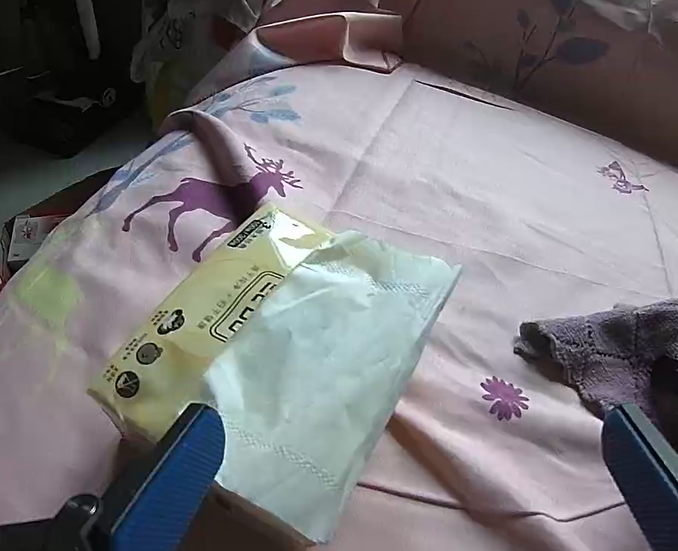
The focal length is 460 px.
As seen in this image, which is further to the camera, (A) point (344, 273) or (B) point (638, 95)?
(B) point (638, 95)

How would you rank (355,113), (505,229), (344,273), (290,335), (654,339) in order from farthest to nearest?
1. (355,113)
2. (505,229)
3. (654,339)
4. (344,273)
5. (290,335)

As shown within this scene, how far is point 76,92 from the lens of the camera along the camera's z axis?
0.989 metres

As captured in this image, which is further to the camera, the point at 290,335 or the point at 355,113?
the point at 355,113

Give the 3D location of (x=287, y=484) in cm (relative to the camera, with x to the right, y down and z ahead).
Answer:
(-1.6, 5.8, 12.0)

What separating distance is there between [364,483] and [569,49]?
1.642 feet

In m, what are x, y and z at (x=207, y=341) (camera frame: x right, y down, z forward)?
(-0.043, 0.021, 0.144)

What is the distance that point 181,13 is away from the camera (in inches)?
19.07

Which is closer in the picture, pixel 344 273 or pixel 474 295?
pixel 344 273

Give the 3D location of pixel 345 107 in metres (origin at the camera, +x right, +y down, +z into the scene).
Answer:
(0.002, -0.138, 0.365)

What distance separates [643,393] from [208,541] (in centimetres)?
22.2

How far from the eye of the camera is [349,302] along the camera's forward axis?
16.5 cm

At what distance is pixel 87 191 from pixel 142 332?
61.6 cm

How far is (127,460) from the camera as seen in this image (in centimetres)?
16.0

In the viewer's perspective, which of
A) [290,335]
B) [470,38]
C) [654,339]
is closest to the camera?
[290,335]

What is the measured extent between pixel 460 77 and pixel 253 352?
0.430 m

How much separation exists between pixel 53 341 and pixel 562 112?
0.526 metres

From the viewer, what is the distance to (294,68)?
41.1 centimetres

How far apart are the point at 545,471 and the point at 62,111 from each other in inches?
47.48

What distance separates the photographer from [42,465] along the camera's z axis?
153 mm

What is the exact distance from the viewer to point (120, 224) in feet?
0.806

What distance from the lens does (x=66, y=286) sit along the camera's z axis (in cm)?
21.3

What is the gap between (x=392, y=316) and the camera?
163 mm
